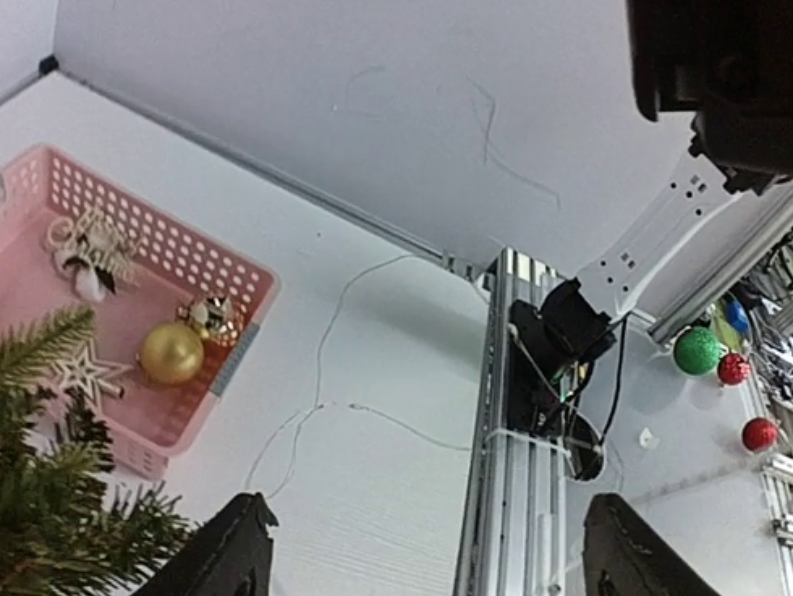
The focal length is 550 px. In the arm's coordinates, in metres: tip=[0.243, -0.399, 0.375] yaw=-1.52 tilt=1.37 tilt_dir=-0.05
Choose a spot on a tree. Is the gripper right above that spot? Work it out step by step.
Tree: at (28, 536)
Where the gripper would land: below the image
Gap right in the image ~ -0.085 m
Gap up in the image ~ -0.008 m, ignoring height (the point only appears above the landing spot because of the viewpoint)
Image right, in the arm's axes = (cos(yaw), sin(yaw)) = (cos(-1.52), sin(-1.52)) = (0.051, -0.999)
Image up, in the arm's axes = (-sin(yaw), cos(yaw)) = (0.999, 0.051)
Move = gap right * image right + gap up * image up = -0.085 * (0.051, -0.999) + (-0.008) * (0.999, 0.051) = (-0.012, 0.085) m
Target = tip + move = (0.243, -0.399) + (-0.012, 0.085) = (0.231, -0.314) m
Distance to move = sqrt((-0.012)**2 + 0.085**2) = 0.086 m
Lined up (within 0.02 m)? 0.086 >= 0.02, so no
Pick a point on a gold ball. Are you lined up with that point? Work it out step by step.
Gold ball: at (172, 355)
Where the gripper would land: below the image
Gap right in the image ~ -0.093 m
Gap up in the image ~ 0.230 m
Image right, in the arm's axes = (cos(yaw), sin(yaw)) = (cos(-1.52), sin(-1.52)) = (0.051, -0.999)
Image up, in the arm's axes = (-sin(yaw), cos(yaw)) = (0.999, 0.051)
Move = gap right * image right + gap up * image up = -0.093 * (0.051, -0.999) + 0.230 * (0.999, 0.051) = (0.225, 0.105) m
Target = tip + move = (0.243, -0.399) + (0.225, 0.105) = (0.468, -0.294) m
Distance to move = sqrt(0.225**2 + 0.105**2) = 0.248 m
Lined up (within 0.02 m)? 0.248 >= 0.02, so no
